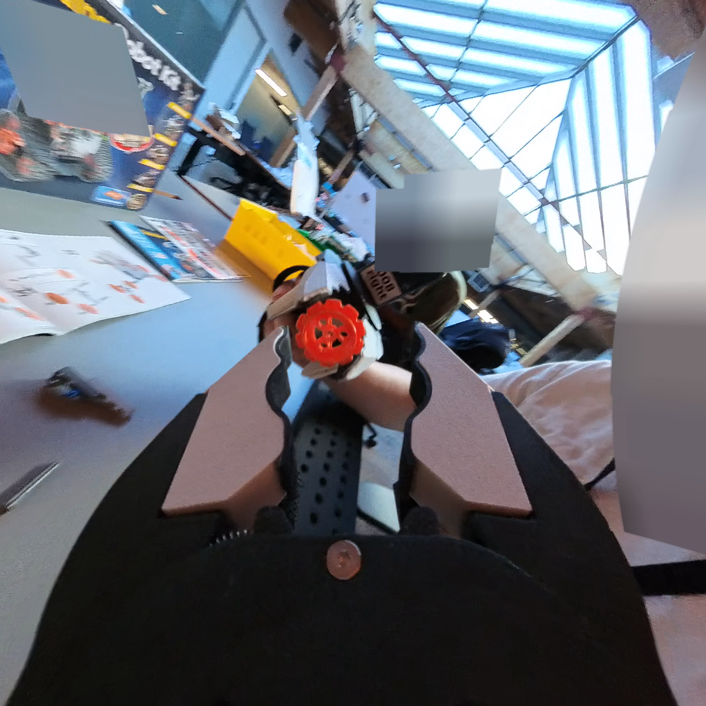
If I'm looking through this camera, how far away is the grey table seen at (153, 366)?
1. 5.5 inches 2. 3.8 inches 3. 7.9 inches 4. 11.3 inches
-> 4.
I need to know if pixel (600, 33) is closer than 100 inches to the camera.
1. Yes 2. No
-> 2.
Is it pixel (11, 343) or the printed box seen at (114, 160) that's farther from the camera?
1. the printed box seen at (114, 160) 2. pixel (11, 343)
-> 1.
Check whether the distance from the camera to pixel (574, 386) is below 20 inches.
1. Yes 2. No
-> 1.
Is pixel (447, 10) nearer the camera than pixel (93, 374), or is it the reverse?
1. pixel (93, 374) 2. pixel (447, 10)
-> 1.
